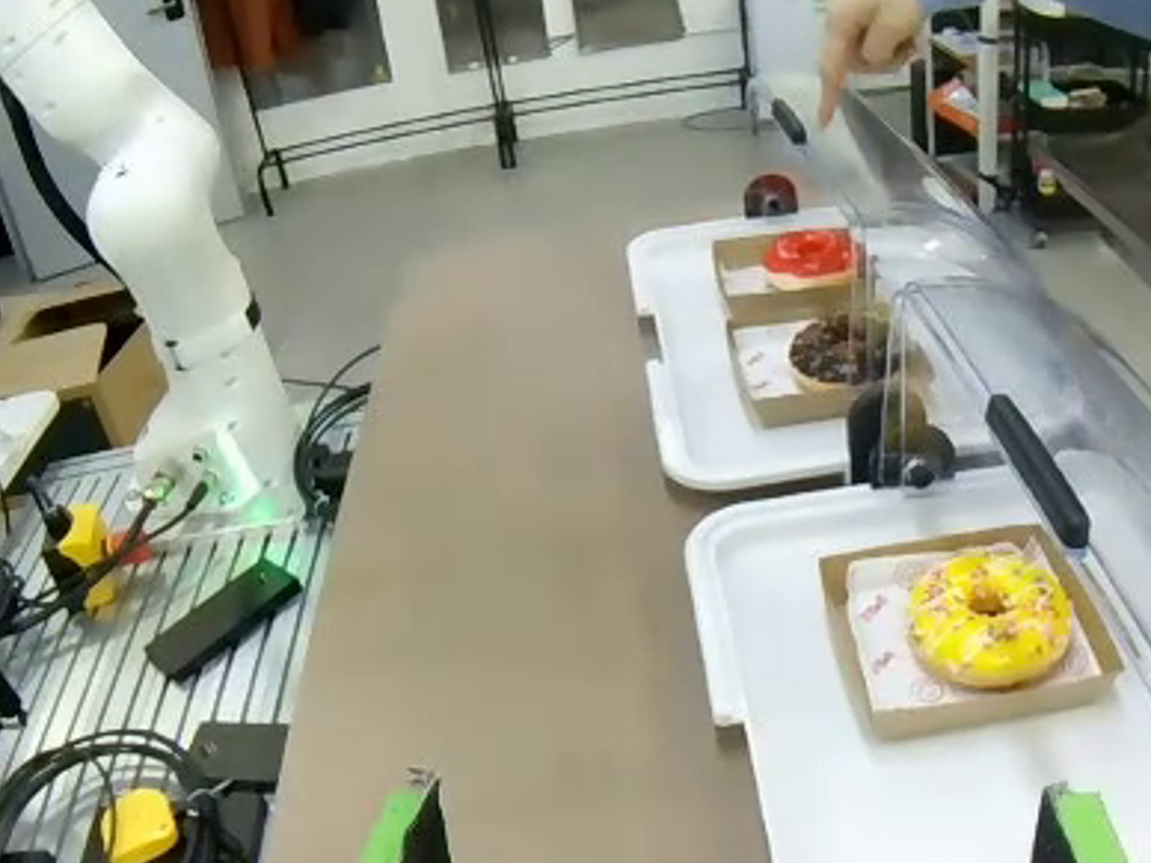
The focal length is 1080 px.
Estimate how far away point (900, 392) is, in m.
0.661
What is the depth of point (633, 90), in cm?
403.4
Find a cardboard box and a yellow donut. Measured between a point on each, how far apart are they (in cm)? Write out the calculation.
Cardboard box: at (1063, 692), depth ≈ 54.7 cm
Yellow donut: at (992, 618), depth ≈ 57.8 cm
Gap in the image plane ≈ 4.9 cm
Depth gap = 57.8 − 54.7 = 3.1 cm
Straight-line distance = √(gap in the image plane² + depth gap²) = √(4.9² + 3.1²) = 5.8 cm
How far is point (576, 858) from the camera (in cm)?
52.9
